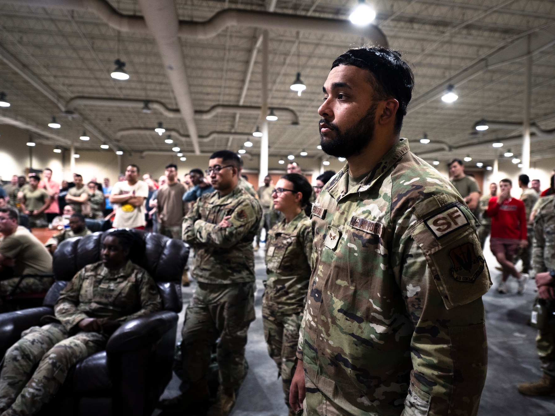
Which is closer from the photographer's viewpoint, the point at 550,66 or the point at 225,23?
the point at 225,23

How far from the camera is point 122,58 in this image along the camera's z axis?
353 inches

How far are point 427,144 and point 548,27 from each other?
12.3m

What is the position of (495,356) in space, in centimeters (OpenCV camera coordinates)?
(211, 145, 313)

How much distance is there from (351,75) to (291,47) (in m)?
8.09

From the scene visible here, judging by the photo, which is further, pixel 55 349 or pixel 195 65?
pixel 195 65

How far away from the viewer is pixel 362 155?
1023mm

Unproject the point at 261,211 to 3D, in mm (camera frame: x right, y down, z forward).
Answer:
(-118, 25, 2563)

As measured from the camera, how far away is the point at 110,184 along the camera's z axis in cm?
2189

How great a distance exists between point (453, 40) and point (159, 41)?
21.6 feet

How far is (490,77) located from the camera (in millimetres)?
9774

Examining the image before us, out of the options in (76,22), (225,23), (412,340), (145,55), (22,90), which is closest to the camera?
(412,340)

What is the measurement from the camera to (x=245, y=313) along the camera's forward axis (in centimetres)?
242

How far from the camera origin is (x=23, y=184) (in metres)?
7.83

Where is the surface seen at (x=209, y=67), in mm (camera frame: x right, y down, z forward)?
(-1952, -4049, 9641)

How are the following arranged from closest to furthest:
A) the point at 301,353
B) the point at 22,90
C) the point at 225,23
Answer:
1. the point at 301,353
2. the point at 225,23
3. the point at 22,90

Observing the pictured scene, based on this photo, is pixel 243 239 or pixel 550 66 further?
pixel 550 66

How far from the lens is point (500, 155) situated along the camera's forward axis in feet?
71.3

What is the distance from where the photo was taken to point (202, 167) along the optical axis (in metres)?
23.3

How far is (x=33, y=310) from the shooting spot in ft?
8.11

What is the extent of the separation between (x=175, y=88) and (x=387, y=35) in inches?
212

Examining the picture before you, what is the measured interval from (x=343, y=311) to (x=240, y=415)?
6.06 ft

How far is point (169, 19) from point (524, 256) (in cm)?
708
